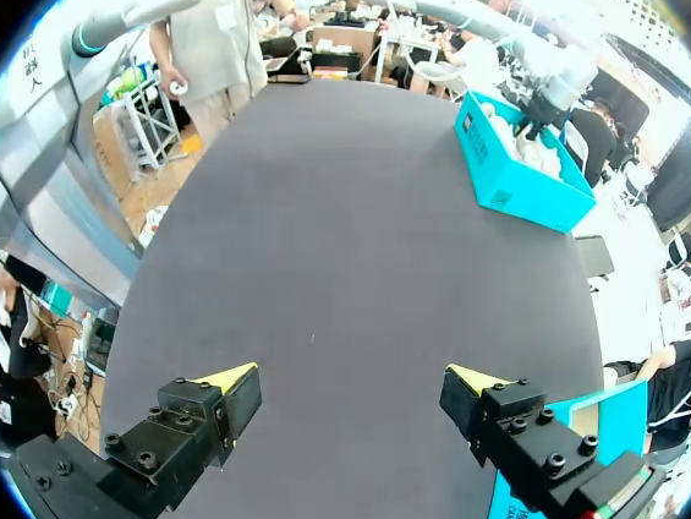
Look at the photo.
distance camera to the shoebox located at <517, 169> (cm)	38.7
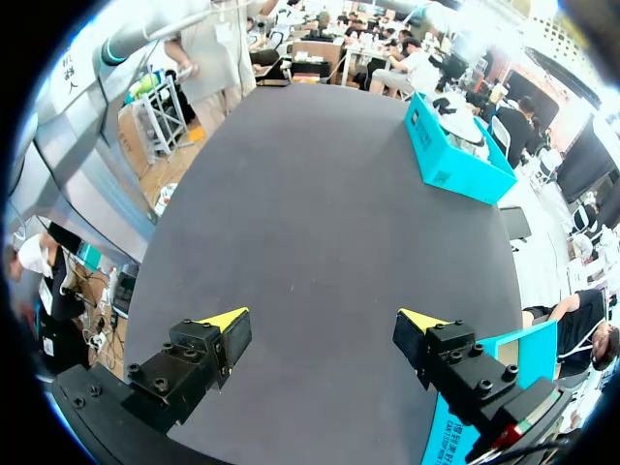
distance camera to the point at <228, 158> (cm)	47.0
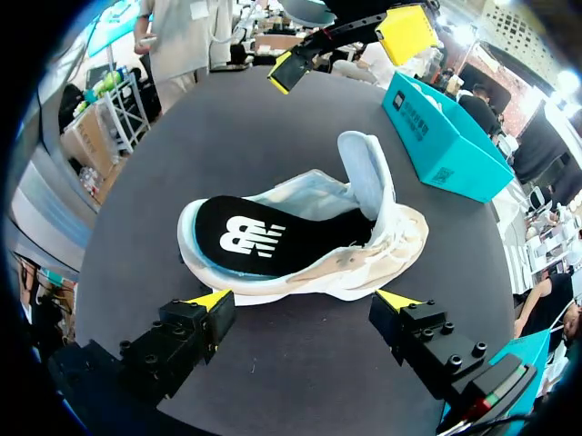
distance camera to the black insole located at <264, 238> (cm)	14.7
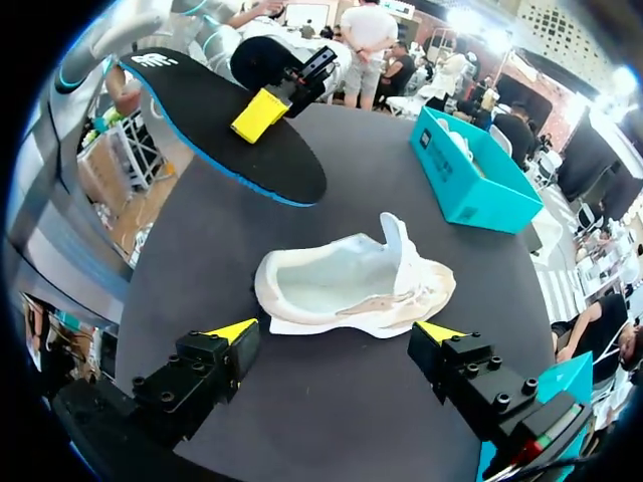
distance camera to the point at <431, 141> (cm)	48.0
